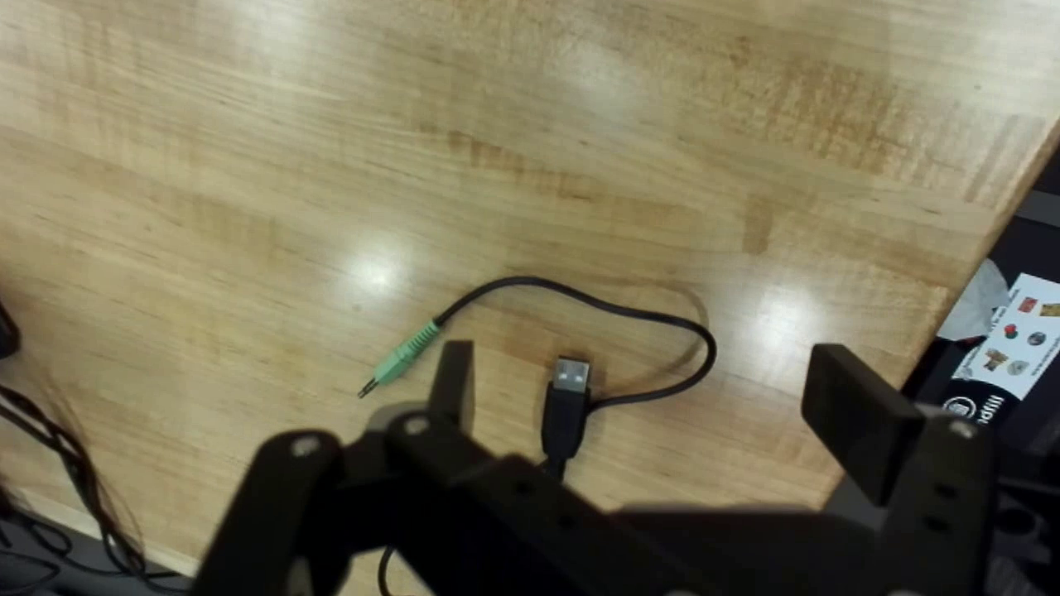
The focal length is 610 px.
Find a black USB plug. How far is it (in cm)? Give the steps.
Location: (568, 387)
Opposite edges: (543, 415), (586, 422)
Span in pixels = √((586 - 543)² + (422 - 415)²) = 44 px
Actual span ≈ 1.6 cm
Depth = focal length × actual span / span in pixels = 610 × 1.6 / 44 = 22.2 cm
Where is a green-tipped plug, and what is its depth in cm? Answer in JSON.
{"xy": [407, 353], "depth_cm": 24.0}
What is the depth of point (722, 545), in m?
0.087
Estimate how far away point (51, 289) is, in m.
0.279
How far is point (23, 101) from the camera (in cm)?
24.3
